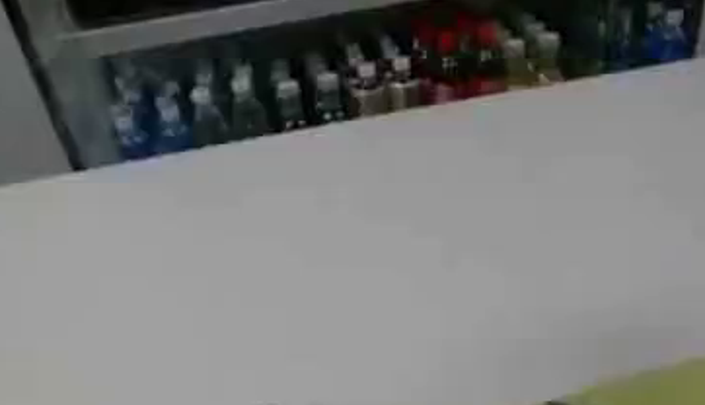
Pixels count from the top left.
Q: the depth at the spot at <462, 287> in cm?
A: 29.1 cm
Q: Estimate how far from the lens the spot at <312, 78> is. Answer in cm.
A: 118.8 cm
Q: nearer the camera? the spot at <215, 252> or the spot at <137, 343>
A: The spot at <137, 343>
